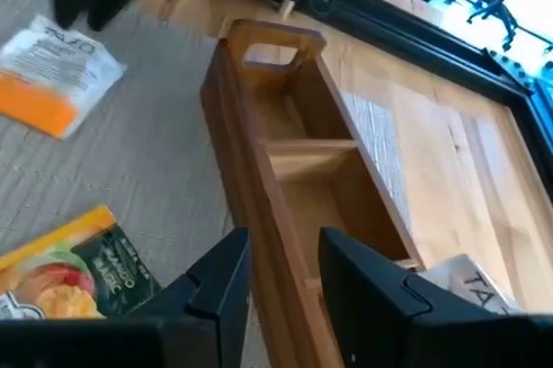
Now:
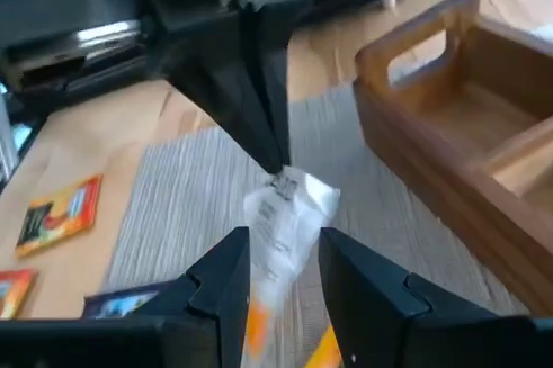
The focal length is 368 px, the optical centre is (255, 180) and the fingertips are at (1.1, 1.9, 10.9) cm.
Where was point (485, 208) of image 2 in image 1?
[253, 173]
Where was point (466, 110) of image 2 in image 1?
[278, 111]
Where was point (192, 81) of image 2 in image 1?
out of view
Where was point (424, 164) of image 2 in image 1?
[234, 127]
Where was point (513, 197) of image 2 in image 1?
[273, 175]
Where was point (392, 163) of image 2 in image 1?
[210, 116]
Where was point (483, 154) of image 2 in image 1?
[269, 140]
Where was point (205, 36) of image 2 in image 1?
out of view
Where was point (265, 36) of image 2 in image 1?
out of view
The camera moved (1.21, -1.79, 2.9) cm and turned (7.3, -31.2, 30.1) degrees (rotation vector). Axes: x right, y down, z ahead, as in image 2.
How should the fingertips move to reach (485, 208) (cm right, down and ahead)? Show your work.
Match in image 1: (253, 173)
Lens distortion: small
Corrected for the turn = (253, 173) rotated by (-7.3, 31.2, -30.1) degrees = (475, 165)
Parallax in y = 165 - 208 = -43 px
Pixels from centre = 165 - 180 = -15 px
Depth = (focal length * move down - pixels from centre * move ahead) / parallax = (368 * (-1.79) - (-15) * 2.9) / (-43) = (-658.72 - (-43.5)) / (-43) = -615.22 / (-43) = 14.3 cm
Right of the camera: about 9.1 cm
Down from the camera: about 1.1 cm
From the fingertips = (right, down, depth) - fingertips = (9.1, 1.1, 14.3) - (1.1, 1.9, 10.9) = (8.0, -0.8, 3.4) cm
Between the fingers? no
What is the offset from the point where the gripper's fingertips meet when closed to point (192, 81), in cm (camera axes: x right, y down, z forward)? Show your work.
Match in image 1: out of view, so can't triangulate
Estimated depth: about 17.7 cm
Right of the camera = (x - centre x) * depth / focal length = (192 - 255) * 17.7 / 368 = -3.0 cm
Down from the camera = (y - centre y) * depth / focal length = (81 - 180) * 17.7 / 368 = -4.8 cm
From the fingertips = (right, down, depth) - fingertips = (-3.0, -4.8, 17.7) - (1.1, 1.9, 10.9) = (-4.1, -6.7, 6.8) cm
Between the fingers? no
